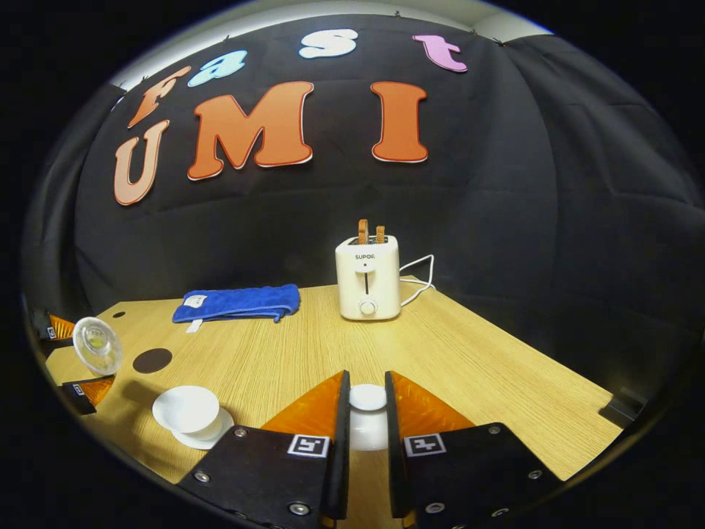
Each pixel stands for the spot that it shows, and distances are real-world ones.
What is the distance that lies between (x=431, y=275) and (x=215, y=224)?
0.66m

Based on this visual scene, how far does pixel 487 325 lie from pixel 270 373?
1.217ft

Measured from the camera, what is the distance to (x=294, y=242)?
0.63 meters

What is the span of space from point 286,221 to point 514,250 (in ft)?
2.13

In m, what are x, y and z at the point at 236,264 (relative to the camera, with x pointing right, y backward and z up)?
(-0.336, -0.624, 0.001)

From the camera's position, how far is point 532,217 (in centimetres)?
50.7

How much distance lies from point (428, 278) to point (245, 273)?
0.56 metres

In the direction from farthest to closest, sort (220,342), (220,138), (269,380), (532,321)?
(532,321), (220,138), (220,342), (269,380)

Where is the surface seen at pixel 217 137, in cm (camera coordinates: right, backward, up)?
(-38.4, -49.2, 40.5)

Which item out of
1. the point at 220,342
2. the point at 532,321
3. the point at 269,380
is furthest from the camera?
the point at 532,321

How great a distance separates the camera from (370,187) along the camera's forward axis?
24.02 inches

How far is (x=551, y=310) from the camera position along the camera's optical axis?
500 millimetres

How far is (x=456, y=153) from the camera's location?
1.919ft

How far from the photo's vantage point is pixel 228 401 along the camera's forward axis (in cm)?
21.6

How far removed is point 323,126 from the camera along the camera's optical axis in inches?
21.01

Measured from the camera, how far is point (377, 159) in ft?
1.91

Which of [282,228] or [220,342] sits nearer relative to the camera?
[220,342]

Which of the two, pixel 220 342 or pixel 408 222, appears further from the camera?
pixel 408 222

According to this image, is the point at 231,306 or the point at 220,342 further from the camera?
the point at 231,306

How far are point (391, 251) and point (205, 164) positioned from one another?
0.57 metres

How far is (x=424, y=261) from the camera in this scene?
0.70 meters

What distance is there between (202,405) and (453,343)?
348mm

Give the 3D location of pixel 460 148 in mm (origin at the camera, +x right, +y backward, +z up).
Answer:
(320, -579, 399)
